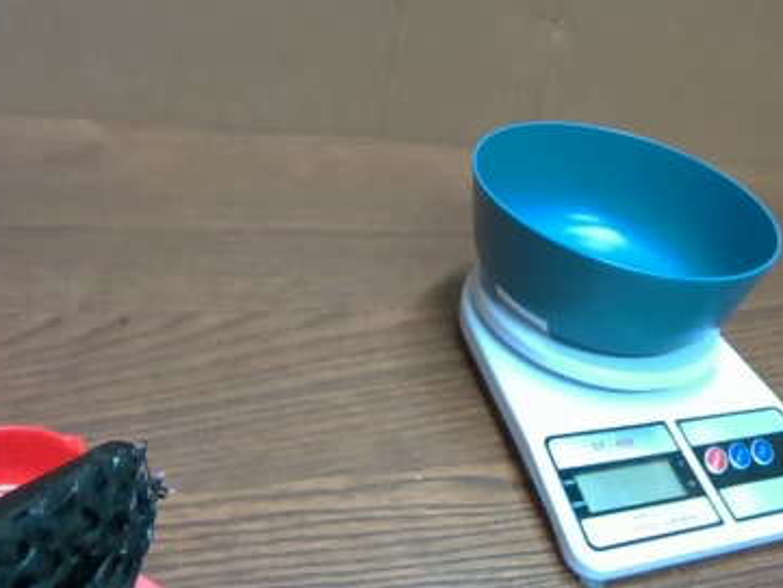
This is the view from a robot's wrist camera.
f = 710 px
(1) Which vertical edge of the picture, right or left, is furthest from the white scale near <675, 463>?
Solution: left
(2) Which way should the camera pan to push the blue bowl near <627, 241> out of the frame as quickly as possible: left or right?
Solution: left
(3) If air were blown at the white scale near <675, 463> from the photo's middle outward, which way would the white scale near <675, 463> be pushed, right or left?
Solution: right
